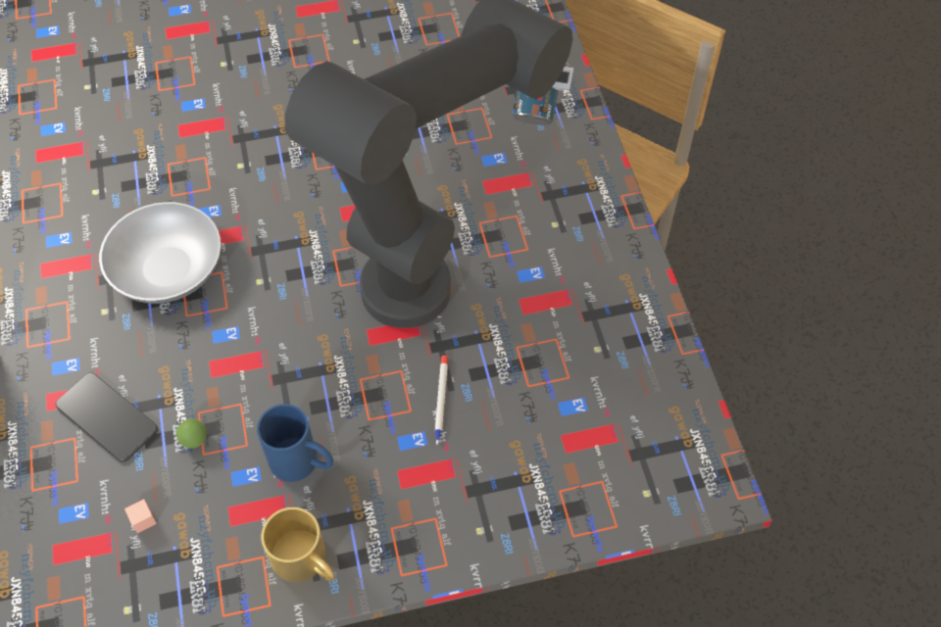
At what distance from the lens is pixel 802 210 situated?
3.025 metres

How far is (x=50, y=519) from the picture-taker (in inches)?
62.83

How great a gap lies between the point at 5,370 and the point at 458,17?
3.333ft

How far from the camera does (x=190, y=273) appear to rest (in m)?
1.811

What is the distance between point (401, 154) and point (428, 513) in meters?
0.519

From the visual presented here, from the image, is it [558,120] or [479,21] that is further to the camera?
[558,120]

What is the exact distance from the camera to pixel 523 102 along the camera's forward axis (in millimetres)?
1793

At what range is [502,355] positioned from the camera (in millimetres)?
1736

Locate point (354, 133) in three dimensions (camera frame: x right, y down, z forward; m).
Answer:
(-0.134, -0.208, 1.315)

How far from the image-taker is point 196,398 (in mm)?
1697

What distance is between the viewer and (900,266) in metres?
2.927

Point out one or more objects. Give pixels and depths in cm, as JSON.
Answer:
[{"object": "ball", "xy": [191, 433], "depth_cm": 162.2}, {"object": "phone", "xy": [107, 416], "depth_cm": 167.2}]

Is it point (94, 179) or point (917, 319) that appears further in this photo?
point (917, 319)

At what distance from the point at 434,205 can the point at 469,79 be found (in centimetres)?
45.1

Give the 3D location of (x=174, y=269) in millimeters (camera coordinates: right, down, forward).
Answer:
(-471, -70, 1816)

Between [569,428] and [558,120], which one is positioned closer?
[569,428]

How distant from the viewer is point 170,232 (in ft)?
6.058

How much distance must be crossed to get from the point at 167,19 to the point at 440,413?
0.979m
